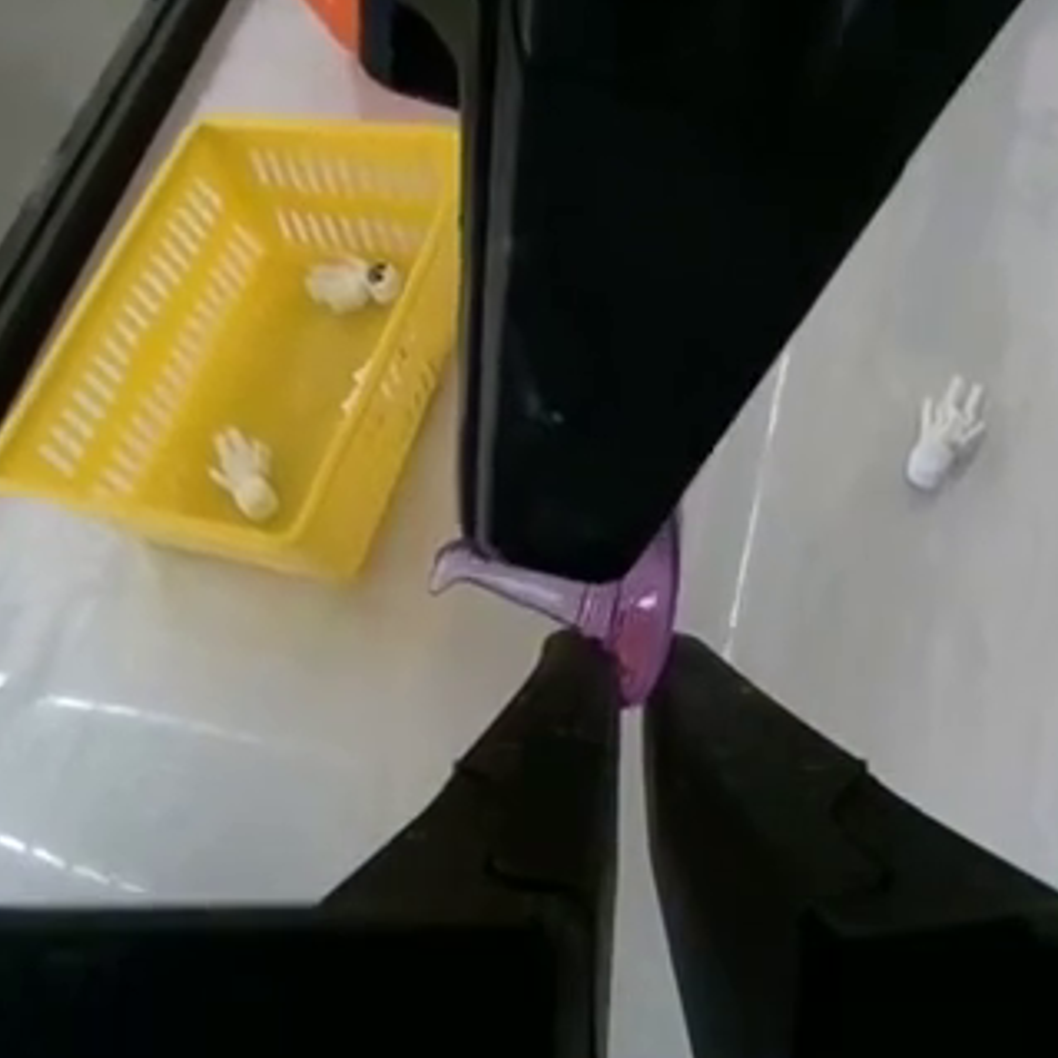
Input: Edge to edge, how wide is the yellow basket at pixel (203, 349) (meters)? Number only.
Output: 0.116
Input: What depth would a depth sensor at the camera report for the yellow basket at pixel (203, 349) (meters)? Number only.
Output: 0.382
